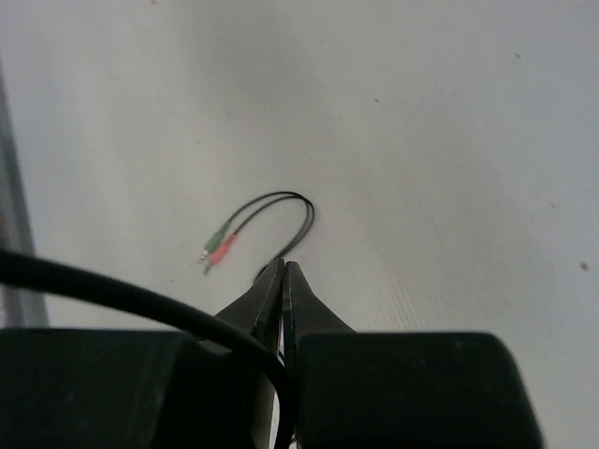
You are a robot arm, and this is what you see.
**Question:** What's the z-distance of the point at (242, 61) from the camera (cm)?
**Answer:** about 39.6cm

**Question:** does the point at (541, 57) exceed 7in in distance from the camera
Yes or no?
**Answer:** yes

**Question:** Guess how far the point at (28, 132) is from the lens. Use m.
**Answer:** about 0.420m

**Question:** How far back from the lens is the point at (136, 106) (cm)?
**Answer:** about 40.5cm

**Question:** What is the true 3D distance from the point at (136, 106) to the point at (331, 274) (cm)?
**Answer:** about 28.5cm

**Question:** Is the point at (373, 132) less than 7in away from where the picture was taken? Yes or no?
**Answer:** no

